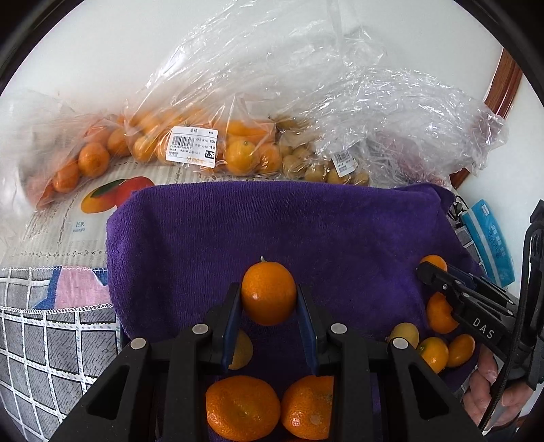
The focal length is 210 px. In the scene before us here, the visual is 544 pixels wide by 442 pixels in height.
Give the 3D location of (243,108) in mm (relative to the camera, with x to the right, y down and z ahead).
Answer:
(-24, -126, 178)

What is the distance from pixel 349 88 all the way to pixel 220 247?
0.205 m

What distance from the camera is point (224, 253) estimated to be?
0.147 m

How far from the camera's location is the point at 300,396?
8.2 cm

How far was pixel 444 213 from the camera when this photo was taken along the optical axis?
197 mm

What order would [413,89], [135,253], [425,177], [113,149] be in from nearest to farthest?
[135,253] < [413,89] < [113,149] < [425,177]

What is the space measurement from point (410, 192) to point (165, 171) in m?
0.271

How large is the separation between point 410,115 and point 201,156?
8.80 inches

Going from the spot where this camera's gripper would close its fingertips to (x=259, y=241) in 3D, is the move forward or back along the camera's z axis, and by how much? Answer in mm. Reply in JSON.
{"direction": "forward", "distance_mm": 26}

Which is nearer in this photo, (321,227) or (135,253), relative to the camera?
(135,253)

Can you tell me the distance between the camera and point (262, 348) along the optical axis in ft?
0.384

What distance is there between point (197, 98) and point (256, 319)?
0.196m

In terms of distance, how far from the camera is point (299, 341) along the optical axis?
0.123 meters

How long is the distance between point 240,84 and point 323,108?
0.089 metres

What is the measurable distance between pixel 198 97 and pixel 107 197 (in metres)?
0.131

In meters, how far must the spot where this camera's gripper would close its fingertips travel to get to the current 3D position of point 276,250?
0.037

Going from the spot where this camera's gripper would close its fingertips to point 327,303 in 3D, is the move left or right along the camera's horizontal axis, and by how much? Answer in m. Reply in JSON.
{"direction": "right", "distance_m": 0.043}

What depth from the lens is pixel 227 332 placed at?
0.243 ft

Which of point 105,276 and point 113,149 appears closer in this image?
point 105,276

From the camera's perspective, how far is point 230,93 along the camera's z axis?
16.6 centimetres

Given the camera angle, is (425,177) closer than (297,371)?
No

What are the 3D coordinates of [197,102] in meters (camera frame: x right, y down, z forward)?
(-0.069, -0.130, 0.164)

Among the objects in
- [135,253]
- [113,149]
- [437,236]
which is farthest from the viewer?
[437,236]

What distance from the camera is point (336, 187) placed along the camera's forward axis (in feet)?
0.545

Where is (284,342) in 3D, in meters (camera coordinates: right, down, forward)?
(0.010, 0.068, 0.122)

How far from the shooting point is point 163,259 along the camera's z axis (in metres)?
0.127

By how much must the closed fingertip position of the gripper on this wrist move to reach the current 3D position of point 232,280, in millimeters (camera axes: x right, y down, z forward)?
(-24, -5, 8)
